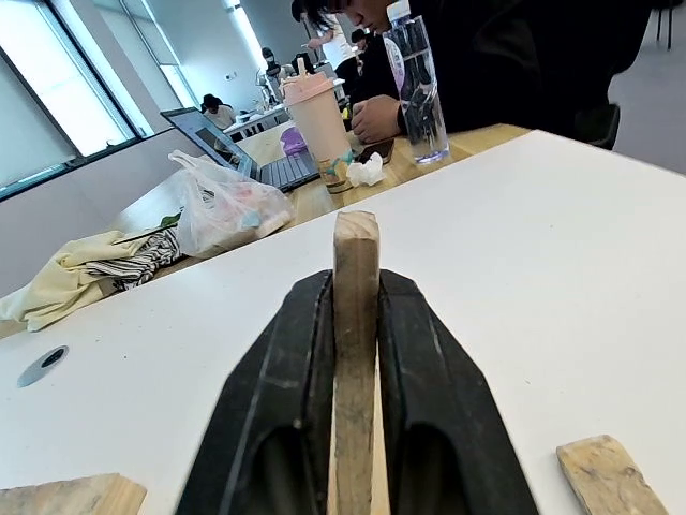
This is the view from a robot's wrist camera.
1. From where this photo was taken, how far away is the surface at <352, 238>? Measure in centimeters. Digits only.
8.1
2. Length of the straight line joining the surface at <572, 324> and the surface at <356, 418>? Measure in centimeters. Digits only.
16.4
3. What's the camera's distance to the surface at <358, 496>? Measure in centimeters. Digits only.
11.0
